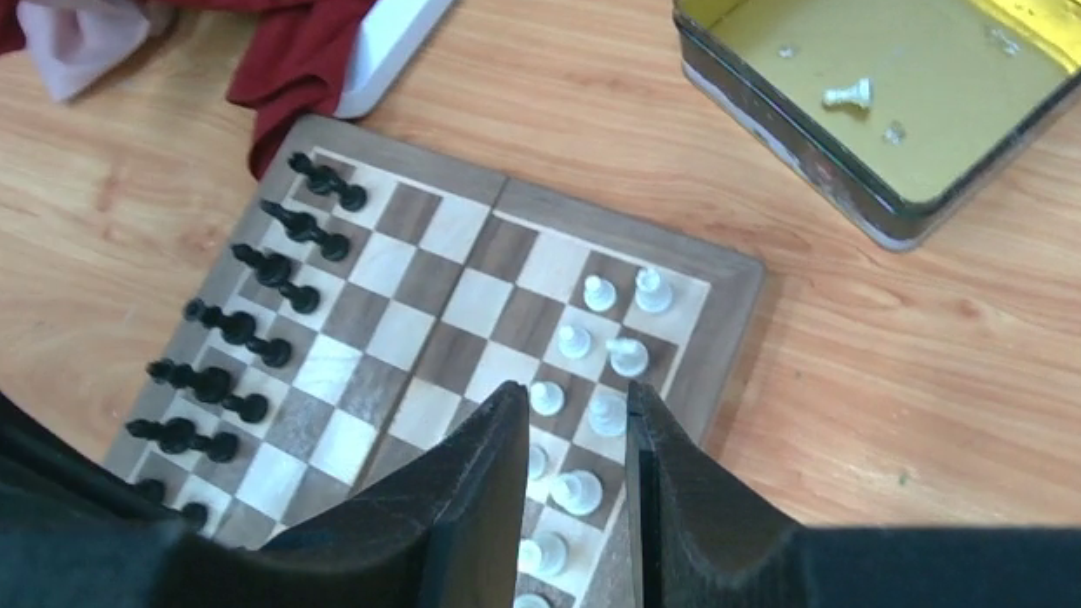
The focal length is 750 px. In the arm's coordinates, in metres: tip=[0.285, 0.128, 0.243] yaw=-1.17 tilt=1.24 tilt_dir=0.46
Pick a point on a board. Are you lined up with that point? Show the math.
Board: pixel (451, 290)
Spot straight below the gripper: (679, 512)
Gap right in the picture ≈ -0.110 m
Gap up in the picture ≈ 0.110 m
Picture right, in the arm's axes = (cos(yaw), sin(yaw)) = (cos(-1.17), sin(-1.17)) = (0.390, -0.921)
Picture up, in the arm's axes = (-sin(yaw), cos(yaw)) = (0.921, 0.390)
Move = gap right · picture right + gap up · picture up = -0.110 · (0.390, -0.921) + 0.110 · (0.921, 0.390) = (0.058, 0.144) m
Target = tip + move = (0.285, 0.128) + (0.058, 0.144) = (0.343, 0.272) m
Length of the move = √(0.058² + 0.144²) = 0.155 m
Lined up (within 0.02 m)? 0.155 ≥ 0.02, so no
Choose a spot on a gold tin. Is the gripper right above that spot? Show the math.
Gold tin: pixel (942, 2)
Spot straight below the gripper: (679, 512)
Gap right in the picture ≈ 0.156 m
Gap up in the picture ≈ 0.265 m
Picture right, in the arm's axes = (cos(yaw), sin(yaw)) = (cos(-1.17), sin(-1.17)) = (0.390, -0.921)
Picture up, in the arm's axes = (-sin(yaw), cos(yaw)) = (0.921, 0.390)
Move = gap right · picture right + gap up · picture up = 0.156 · (0.390, -0.921) + 0.265 · (0.921, 0.390) = (0.305, -0.040) m
Target = tip + move = (0.285, 0.128) + (0.305, -0.040) = (0.590, 0.088) m
Length of the move = √(0.305² + (-0.040)²) = 0.308 m
Lined up (within 0.02 m)? 0.308 ≥ 0.02, so no
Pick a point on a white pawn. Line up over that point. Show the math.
White pawn: pixel (657, 295)
Spot straight below the gripper: (679, 512)
Gap right in the picture ≈ -0.003 m
Gap up in the picture ≈ 0.095 m
Picture right, in the arm's axes = (cos(yaw), sin(yaw)) = (cos(-1.17), sin(-1.17)) = (0.390, -0.921)
Picture up, in the arm's axes = (-sin(yaw), cos(yaw)) = (0.921, 0.390)
Move = gap right · picture right + gap up · picture up = -0.003 · (0.390, -0.921) + 0.095 · (0.921, 0.390) = (0.086, 0.040) m
Target = tip + move = (0.285, 0.128) + (0.086, 0.040) = (0.371, 0.168) m
Length of the move = √(0.086² + 0.040²) = 0.095 m
Lined up before the move (within 0.02 m)? 0.095 ≥ 0.02, so no
